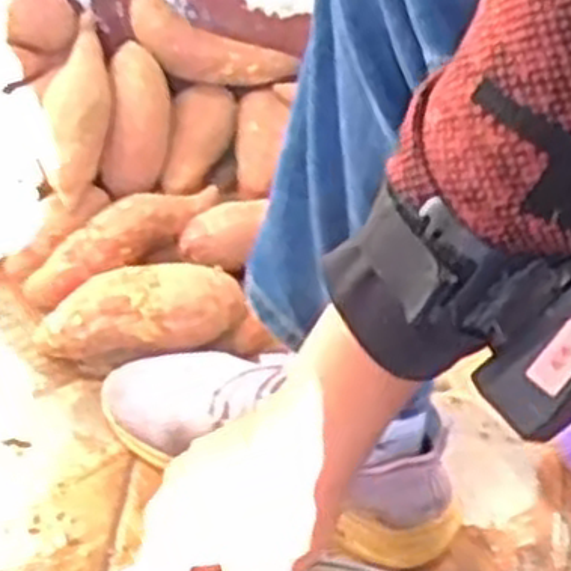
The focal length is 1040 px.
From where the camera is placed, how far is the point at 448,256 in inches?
13.82

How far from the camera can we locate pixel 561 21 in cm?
32.1

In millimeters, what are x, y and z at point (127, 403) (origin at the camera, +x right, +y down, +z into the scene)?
(-113, 83, 733)

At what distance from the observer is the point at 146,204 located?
830mm

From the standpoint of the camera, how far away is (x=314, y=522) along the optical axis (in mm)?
408

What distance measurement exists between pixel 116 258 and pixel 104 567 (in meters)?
0.244

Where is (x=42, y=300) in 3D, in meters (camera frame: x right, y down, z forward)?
(-0.188, 0.011, 0.802)

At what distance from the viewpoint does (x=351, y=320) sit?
380mm

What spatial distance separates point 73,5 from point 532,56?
60.5cm

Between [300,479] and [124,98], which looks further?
[124,98]

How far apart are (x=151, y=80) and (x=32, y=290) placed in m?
0.195

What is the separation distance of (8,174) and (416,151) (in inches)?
22.16

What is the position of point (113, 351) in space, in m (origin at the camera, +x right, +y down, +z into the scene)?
(-0.128, 0.049, 0.768)

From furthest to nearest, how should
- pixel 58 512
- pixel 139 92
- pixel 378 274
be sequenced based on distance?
pixel 139 92, pixel 58 512, pixel 378 274

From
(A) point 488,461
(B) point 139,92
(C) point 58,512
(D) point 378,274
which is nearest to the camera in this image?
(D) point 378,274

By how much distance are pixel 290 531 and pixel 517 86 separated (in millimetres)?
190

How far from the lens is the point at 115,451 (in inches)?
28.97

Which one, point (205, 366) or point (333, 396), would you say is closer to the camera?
point (333, 396)

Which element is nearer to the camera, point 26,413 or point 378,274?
point 378,274

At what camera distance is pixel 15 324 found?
31.71 inches

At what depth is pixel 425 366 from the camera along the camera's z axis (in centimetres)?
39.1

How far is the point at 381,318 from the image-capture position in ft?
1.233

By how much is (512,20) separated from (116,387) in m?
0.480
